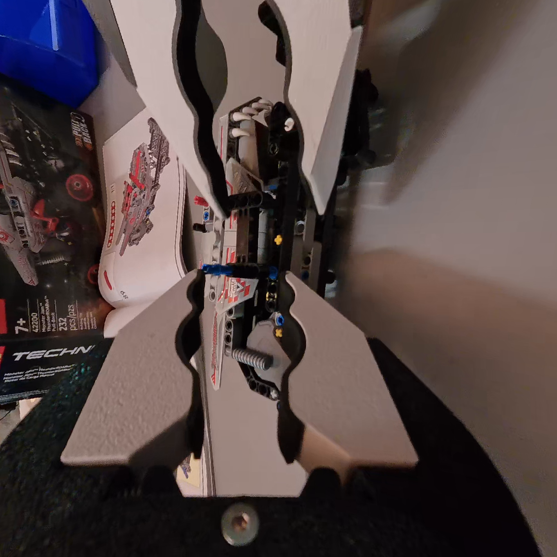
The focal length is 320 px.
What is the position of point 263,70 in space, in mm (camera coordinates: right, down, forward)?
(-13, -149, 245)

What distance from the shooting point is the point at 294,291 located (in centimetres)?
11.9

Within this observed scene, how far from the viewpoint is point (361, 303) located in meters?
0.194

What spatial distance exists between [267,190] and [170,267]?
0.439 feet

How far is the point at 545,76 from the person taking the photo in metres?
0.162

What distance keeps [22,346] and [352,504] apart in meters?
0.312

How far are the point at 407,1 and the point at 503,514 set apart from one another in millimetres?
237

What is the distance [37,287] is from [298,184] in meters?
0.261

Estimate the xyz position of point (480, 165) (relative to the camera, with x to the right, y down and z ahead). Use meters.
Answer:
(0.095, -0.053, 0.171)

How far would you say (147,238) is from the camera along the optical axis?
0.288 m

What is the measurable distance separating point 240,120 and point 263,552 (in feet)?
0.610

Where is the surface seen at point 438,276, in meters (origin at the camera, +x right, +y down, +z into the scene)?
(0.081, 0.000, 0.175)

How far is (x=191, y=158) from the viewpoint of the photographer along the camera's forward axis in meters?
0.137

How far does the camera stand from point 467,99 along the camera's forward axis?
0.177m

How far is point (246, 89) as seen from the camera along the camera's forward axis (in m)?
0.252

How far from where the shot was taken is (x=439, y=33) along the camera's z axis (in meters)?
0.186

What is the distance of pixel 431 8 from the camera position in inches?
7.45

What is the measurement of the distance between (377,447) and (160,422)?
47 millimetres
